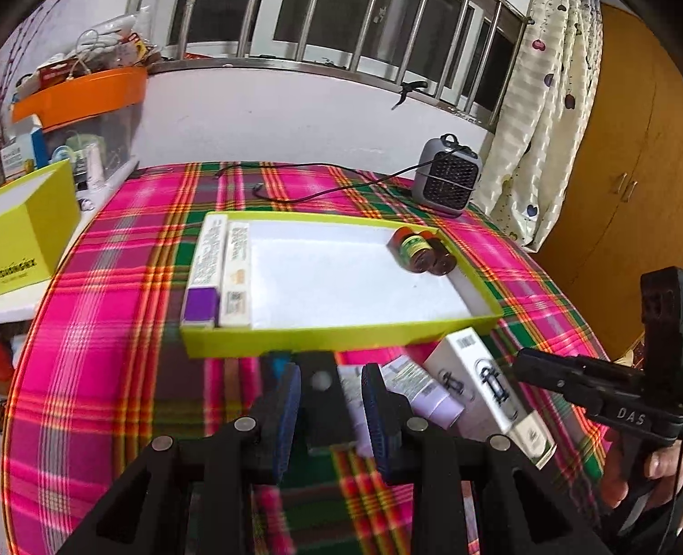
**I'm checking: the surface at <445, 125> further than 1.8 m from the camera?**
nope

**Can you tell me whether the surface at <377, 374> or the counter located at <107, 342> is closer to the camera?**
surface at <377, 374>

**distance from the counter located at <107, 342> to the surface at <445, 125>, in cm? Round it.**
94

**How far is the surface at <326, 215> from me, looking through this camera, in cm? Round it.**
30

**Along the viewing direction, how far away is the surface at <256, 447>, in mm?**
66

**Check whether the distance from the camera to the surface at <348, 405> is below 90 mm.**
nope

